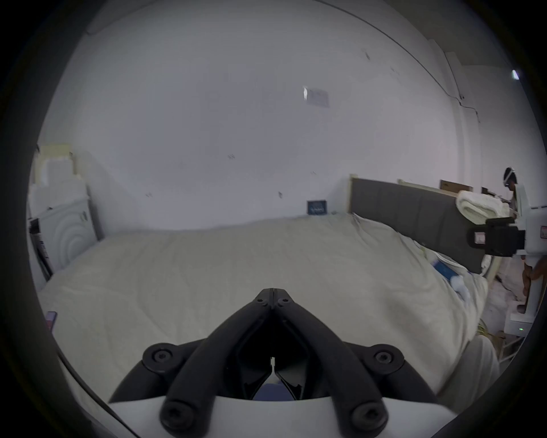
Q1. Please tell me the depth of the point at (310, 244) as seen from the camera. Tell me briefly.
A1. Around 75 centimetres.

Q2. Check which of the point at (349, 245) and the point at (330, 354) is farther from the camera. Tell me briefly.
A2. The point at (349, 245), by depth.

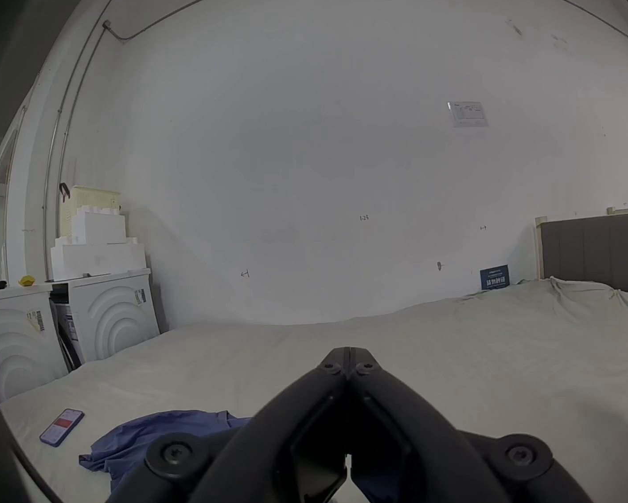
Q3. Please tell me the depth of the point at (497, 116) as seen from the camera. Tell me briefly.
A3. Around 102 centimetres.

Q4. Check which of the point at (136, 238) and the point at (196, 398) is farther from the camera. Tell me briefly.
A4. The point at (136, 238), by depth.

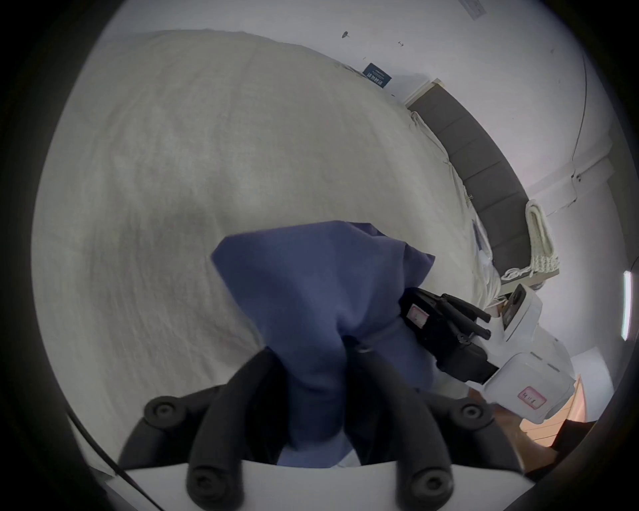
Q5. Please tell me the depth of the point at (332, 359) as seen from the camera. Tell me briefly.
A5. Around 9 centimetres.

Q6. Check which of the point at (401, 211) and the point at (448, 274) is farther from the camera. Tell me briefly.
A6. The point at (448, 274), by depth.

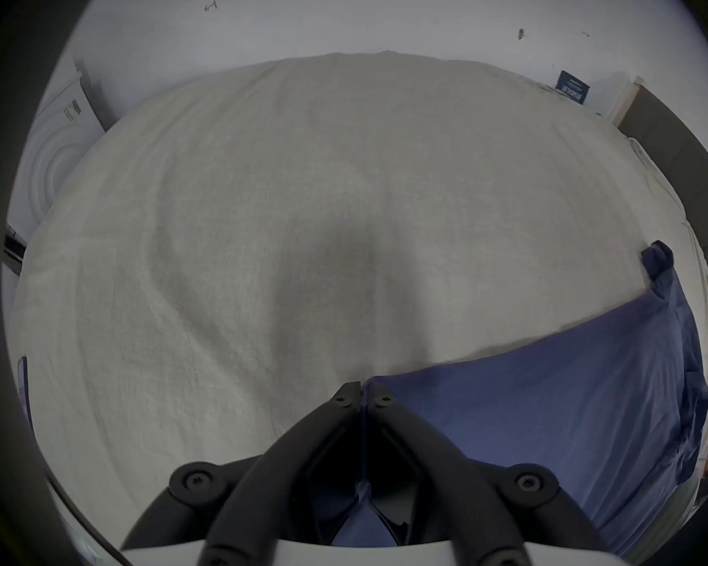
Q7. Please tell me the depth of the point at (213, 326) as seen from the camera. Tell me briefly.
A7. Around 14 centimetres.

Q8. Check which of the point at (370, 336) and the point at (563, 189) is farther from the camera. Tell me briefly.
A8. The point at (563, 189), by depth.

